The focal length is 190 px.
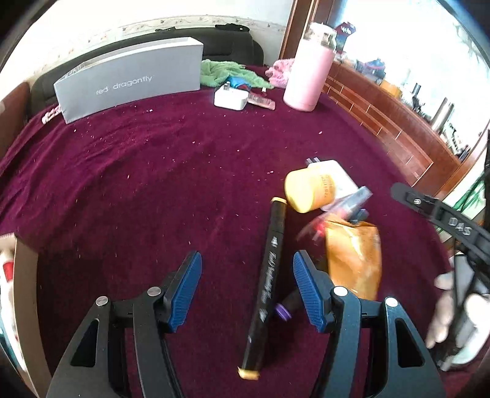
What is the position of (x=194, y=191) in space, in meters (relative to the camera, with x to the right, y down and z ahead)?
(-0.048, -0.014, 0.170)

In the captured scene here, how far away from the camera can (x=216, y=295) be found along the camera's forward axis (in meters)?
0.12

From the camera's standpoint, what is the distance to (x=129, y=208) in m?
0.15

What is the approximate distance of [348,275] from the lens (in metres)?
0.11

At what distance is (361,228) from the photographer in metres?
0.12

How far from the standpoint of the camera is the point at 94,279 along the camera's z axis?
10.5 cm

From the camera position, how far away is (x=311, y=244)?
0.16 m

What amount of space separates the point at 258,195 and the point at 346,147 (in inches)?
7.80

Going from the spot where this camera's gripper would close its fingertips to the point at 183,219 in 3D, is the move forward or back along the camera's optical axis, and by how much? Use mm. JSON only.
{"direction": "forward", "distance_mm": 22}

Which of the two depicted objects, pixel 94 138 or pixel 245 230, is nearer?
pixel 245 230

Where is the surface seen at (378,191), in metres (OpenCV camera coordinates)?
(0.191, -0.022, 0.222)

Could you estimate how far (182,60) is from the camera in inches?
9.23

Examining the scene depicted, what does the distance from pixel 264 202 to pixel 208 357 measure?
0.458 ft

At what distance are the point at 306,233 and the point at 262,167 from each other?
87mm

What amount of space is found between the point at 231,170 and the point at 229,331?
14.9 cm

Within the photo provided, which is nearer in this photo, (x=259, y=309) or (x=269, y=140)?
(x=259, y=309)

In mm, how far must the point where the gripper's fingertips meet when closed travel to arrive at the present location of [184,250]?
48

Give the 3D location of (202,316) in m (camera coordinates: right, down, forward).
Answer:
(-0.030, 0.076, 0.111)

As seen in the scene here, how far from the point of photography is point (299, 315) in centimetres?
12.1

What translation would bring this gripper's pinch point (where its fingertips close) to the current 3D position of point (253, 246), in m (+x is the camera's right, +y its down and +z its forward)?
(0.006, -0.003, 0.018)

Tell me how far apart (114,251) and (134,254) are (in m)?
0.02

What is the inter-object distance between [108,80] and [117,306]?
339mm

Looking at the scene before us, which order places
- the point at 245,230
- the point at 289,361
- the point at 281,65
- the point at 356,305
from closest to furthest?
the point at 356,305 < the point at 289,361 < the point at 245,230 < the point at 281,65

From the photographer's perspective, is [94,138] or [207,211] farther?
[94,138]

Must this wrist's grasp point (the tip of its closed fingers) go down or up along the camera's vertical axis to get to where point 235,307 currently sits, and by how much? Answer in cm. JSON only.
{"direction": "down", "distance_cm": 3.6}

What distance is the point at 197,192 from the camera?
0.17 m

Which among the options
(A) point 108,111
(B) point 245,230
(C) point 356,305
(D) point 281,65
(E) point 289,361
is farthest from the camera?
(D) point 281,65
